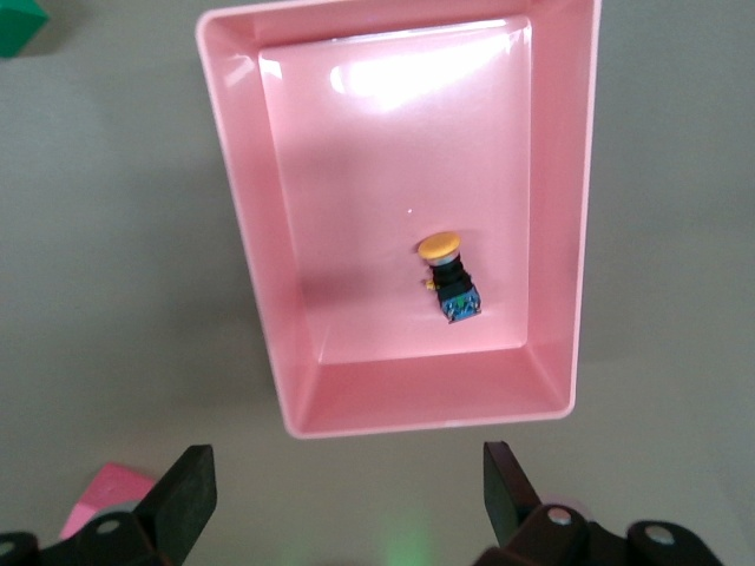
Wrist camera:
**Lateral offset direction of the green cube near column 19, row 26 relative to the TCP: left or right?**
Left

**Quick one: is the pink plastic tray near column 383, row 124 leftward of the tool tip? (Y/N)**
N

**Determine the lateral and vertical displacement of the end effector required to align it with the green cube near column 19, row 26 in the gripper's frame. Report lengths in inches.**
Left by 10.3 in, up by 9.2 in

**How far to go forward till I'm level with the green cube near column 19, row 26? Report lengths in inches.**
About 8.3 in

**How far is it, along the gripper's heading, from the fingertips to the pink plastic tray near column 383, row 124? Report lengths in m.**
About 0.241 m

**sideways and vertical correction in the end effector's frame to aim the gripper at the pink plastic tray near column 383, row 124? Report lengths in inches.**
Right by 0.6 in, up by 6.6 in

